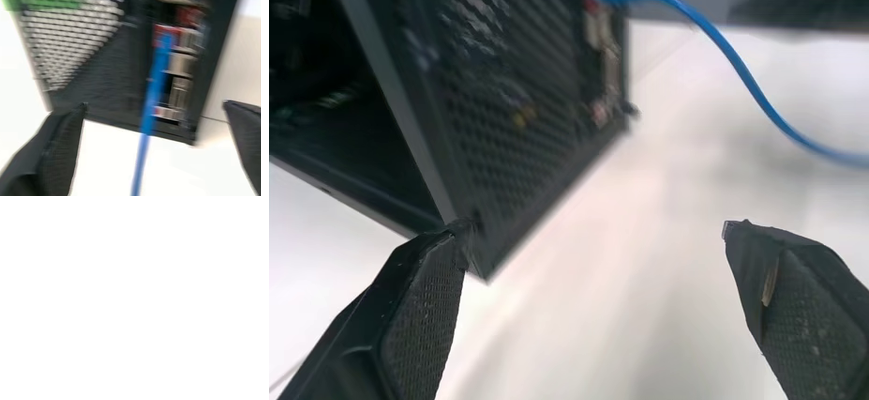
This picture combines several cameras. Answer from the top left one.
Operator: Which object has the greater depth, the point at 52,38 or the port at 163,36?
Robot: The point at 52,38
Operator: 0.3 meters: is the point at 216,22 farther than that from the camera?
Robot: Nope
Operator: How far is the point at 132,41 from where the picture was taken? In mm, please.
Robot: 179 millimeters
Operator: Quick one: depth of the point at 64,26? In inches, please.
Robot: 7.4 inches
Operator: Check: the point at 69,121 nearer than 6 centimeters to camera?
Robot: Nope
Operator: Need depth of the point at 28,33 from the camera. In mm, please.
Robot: 204 millimeters
